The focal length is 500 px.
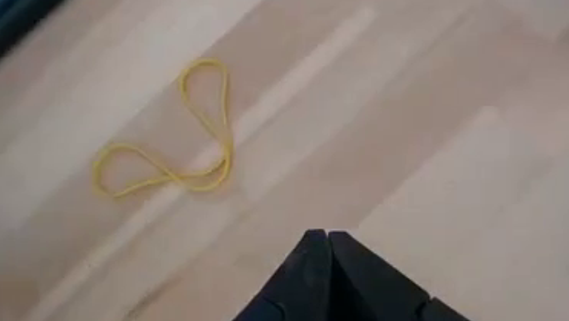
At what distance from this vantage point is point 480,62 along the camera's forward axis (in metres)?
0.286

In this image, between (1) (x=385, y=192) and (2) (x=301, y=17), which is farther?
(2) (x=301, y=17)

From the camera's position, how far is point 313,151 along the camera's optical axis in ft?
0.945

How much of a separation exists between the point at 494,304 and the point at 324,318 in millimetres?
226

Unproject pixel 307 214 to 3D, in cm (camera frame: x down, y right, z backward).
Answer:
(3.0, 1.3, -28.2)

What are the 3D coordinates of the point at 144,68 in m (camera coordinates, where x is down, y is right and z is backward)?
(-0.058, -0.089, -0.311)

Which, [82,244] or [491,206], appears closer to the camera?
[491,206]

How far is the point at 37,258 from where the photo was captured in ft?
0.972

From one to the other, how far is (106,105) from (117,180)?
1.94 inches

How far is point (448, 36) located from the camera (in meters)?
0.291

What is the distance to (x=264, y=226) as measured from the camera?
11.15 inches

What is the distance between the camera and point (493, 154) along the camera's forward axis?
0.904ft

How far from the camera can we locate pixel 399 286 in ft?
0.252

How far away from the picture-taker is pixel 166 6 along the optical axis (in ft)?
1.041

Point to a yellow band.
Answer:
[226,155]

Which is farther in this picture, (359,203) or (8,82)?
(8,82)

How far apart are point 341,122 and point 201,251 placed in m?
0.110

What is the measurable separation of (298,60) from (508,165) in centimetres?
13.2
